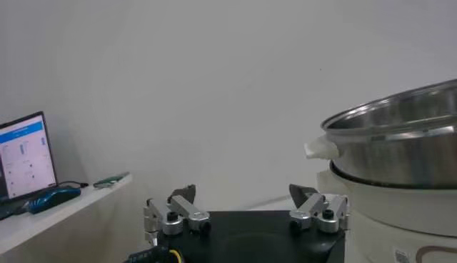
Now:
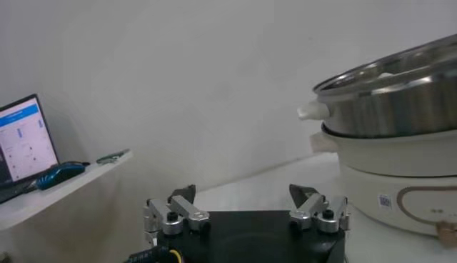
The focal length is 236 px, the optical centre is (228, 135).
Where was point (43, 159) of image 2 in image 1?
[41, 177]
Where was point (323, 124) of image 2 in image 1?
[332, 163]
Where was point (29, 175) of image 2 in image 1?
[26, 193]
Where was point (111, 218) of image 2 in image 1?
[106, 242]
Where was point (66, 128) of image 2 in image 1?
[69, 147]
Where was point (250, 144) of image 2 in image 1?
[254, 173]
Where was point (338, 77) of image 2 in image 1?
[349, 112]
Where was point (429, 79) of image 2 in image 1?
[452, 129]
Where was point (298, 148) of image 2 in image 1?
[303, 180]
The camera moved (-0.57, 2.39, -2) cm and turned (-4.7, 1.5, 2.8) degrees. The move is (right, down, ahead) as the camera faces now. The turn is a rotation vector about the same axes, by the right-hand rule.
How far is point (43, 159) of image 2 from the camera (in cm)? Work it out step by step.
Match in image 1: (41, 177)
Lens distortion: small
With the camera's turn undone = (41, 177) rotated by (4.7, -1.5, -2.8) degrees = (35, 167)
Shift in x = 35 - 43 = -8 px, too small to triangulate
Estimated depth ≈ 73.9 cm
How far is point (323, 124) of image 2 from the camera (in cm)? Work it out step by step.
Match in image 1: (332, 163)
Lens distortion: small
With the camera's turn undone = (332, 163) rotated by (4.7, -1.5, -2.8) degrees = (325, 138)
Shift in y = 138 - 124 = 14 px
Pixels from centre = 138 - 135 = 3 px
Depth = (focal length · move down - pixels from centre · move ahead) / shift = (236 · 2.39 - 3 · (-2)) / 14 = (564.04 - (-6)) / 14 = 570.04 / 14 = 40.7 cm
